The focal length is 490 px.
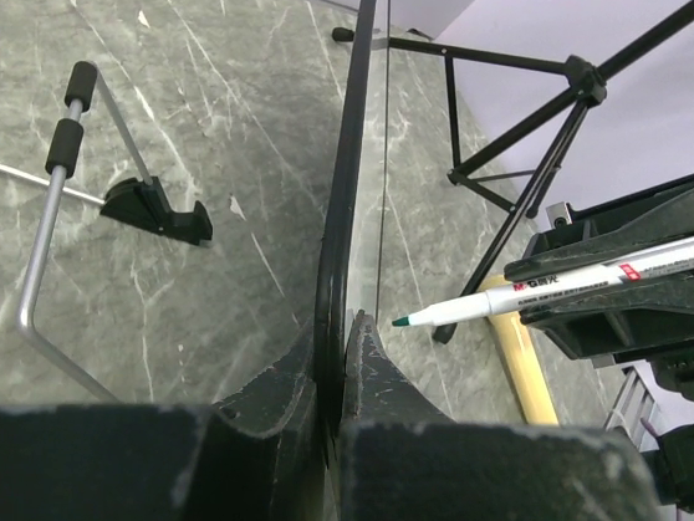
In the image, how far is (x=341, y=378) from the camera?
0.096 m

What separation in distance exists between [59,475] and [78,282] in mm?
307

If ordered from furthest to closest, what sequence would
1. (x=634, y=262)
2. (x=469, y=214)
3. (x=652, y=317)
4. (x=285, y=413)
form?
(x=469, y=214) > (x=652, y=317) > (x=634, y=262) > (x=285, y=413)

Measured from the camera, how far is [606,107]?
0.781 meters

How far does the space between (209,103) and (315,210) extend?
137 millimetres

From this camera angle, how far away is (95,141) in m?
0.354

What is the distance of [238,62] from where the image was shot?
19.81 inches

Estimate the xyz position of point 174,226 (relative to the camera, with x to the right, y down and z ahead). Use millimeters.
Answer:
(-121, -24, 346)

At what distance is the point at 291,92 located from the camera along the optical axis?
541 millimetres

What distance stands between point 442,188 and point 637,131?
0.360m

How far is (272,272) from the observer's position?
406 mm

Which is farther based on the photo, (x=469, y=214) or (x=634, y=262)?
(x=469, y=214)

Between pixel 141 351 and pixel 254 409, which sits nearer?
pixel 254 409

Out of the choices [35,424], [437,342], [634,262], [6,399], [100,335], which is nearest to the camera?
[35,424]

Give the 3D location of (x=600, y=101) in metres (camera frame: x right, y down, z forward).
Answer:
(0.271, -0.170, 0.512)

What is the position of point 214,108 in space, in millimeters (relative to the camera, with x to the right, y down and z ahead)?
(-121, -139, 449)

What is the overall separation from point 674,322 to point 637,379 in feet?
2.491

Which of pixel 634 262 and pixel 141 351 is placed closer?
pixel 634 262

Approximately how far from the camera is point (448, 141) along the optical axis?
761 millimetres

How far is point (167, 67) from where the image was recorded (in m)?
0.434

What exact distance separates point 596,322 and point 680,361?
0.458 ft

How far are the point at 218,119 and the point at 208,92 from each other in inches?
1.21

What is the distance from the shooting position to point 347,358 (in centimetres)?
10.4
